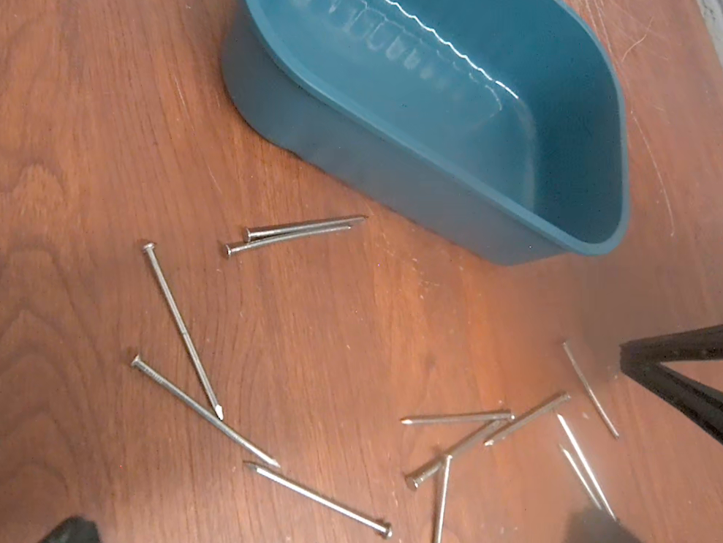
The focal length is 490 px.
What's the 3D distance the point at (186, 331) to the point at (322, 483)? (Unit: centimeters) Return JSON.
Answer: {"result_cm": 8.8}
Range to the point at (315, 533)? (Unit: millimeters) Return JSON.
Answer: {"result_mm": 219}
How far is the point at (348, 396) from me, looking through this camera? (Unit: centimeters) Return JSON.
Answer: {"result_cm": 24.2}
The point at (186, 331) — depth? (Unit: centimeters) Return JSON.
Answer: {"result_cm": 20.6}
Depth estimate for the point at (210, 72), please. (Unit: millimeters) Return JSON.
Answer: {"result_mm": 242}
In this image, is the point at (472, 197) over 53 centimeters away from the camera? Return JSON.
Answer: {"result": false}
